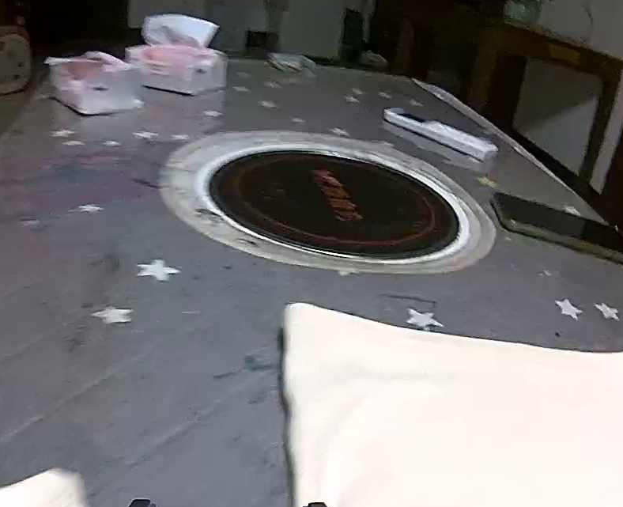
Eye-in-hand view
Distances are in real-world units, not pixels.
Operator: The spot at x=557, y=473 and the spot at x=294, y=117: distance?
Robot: about 58.3cm
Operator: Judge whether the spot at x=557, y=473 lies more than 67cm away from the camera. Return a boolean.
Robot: false
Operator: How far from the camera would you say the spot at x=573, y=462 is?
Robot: about 28.6cm
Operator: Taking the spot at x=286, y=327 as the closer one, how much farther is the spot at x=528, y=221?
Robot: about 20.9cm
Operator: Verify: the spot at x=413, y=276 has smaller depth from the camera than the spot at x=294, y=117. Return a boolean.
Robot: true
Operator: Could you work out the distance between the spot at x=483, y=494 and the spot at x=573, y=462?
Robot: about 6.9cm
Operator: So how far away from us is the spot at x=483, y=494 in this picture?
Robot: about 25.6cm
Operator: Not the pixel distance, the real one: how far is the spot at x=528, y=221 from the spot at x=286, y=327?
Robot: about 32.0cm
